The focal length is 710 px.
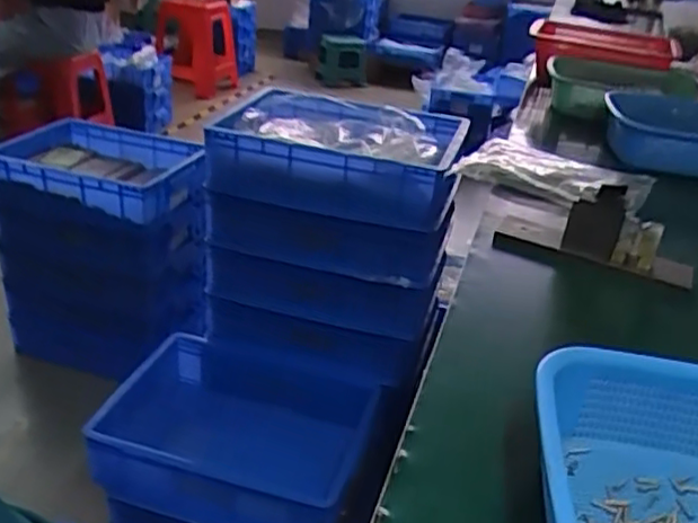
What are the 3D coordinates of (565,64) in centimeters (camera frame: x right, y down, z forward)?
(41.8, -38.0, 137.0)

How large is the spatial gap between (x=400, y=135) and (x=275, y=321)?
396 millimetres

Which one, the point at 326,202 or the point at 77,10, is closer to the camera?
the point at 326,202

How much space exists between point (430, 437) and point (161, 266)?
3.879 feet

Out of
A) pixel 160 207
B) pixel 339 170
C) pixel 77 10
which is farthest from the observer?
pixel 77 10

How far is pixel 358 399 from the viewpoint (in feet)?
4.195

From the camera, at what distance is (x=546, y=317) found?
2.236 ft

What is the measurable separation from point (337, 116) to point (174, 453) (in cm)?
70.8

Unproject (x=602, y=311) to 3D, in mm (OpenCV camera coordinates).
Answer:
(249, 49, 697)

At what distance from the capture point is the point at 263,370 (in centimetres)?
129.9

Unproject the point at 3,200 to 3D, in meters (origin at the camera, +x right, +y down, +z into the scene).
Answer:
(-0.746, -0.133, 1.535)

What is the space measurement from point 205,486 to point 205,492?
0.053 ft

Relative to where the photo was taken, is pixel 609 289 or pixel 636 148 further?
pixel 636 148

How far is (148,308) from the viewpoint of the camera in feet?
5.051

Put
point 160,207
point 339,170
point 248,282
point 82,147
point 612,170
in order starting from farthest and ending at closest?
point 82,147 → point 160,207 → point 248,282 → point 339,170 → point 612,170

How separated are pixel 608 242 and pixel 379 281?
0.486 m

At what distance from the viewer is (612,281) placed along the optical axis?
2.432 feet

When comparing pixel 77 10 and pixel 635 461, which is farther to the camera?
pixel 77 10

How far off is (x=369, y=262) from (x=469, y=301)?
1.628ft

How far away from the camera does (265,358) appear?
4.253 feet

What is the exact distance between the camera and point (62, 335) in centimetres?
156.8

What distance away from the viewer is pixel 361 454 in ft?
4.209

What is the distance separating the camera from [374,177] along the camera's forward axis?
1.127 meters
